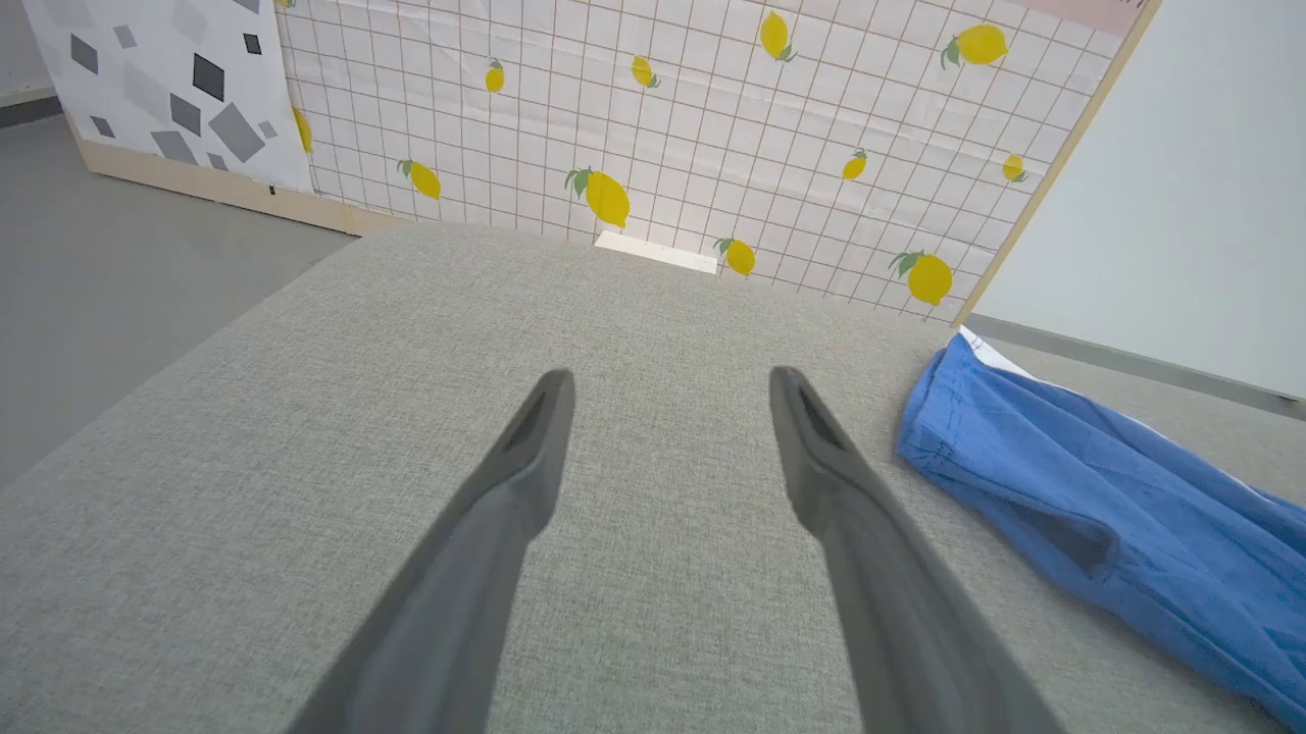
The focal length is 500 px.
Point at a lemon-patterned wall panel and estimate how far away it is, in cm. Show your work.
Position in the image: (662, 123)
Edge pixels: (310, 160), (1064, 160)
Apparent span = 1064 - 310 = 754 px
True span: about 129.5 cm
Depth = focal length * true span / apparent span = 500 * 129.5 / 754 = 85.9 cm
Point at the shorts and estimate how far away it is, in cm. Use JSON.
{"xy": [1102, 510], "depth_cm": 21.7}
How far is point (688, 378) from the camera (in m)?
0.29
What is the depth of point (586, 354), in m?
0.29
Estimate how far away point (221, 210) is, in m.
1.04
